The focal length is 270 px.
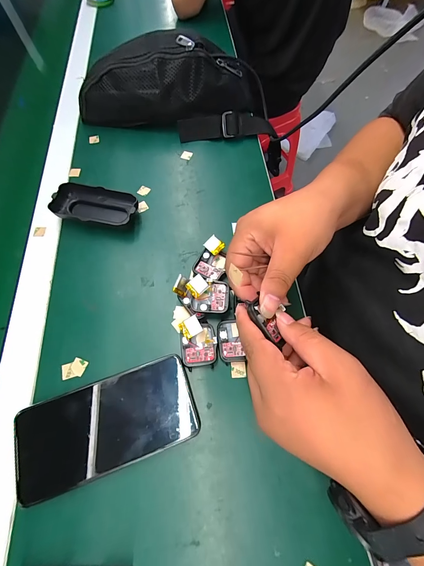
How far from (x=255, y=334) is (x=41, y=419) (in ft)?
0.723

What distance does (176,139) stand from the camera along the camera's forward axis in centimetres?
41.3

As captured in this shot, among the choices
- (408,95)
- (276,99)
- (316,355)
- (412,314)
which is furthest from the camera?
(276,99)

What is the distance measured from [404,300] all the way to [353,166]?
5.68 inches

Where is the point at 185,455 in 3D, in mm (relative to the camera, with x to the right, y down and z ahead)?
(-25, 159, 269)

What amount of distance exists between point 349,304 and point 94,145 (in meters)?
0.440

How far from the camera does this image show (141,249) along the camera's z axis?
349 mm

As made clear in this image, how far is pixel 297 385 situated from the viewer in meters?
0.180

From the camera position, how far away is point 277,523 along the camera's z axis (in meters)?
0.253

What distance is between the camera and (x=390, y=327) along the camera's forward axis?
251 mm

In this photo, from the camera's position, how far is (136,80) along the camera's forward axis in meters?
0.375

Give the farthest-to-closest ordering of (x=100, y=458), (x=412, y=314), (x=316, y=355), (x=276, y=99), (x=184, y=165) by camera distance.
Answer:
1. (x=276, y=99)
2. (x=184, y=165)
3. (x=100, y=458)
4. (x=412, y=314)
5. (x=316, y=355)

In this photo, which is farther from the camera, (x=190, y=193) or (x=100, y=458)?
(x=190, y=193)

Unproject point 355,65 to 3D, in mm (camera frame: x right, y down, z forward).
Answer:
(925, -1406, 1621)

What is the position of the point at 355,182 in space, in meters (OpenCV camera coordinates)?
(0.146, -0.104, 0.267)

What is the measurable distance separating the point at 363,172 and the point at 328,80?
71.08 inches

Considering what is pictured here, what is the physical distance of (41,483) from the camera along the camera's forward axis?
24.9cm

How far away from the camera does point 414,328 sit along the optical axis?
226mm

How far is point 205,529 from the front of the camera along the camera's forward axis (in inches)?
9.91

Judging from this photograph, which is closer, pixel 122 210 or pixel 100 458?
pixel 100 458

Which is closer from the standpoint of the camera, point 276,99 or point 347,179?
point 347,179

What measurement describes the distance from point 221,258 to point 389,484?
24.3cm

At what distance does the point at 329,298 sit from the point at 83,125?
469 mm
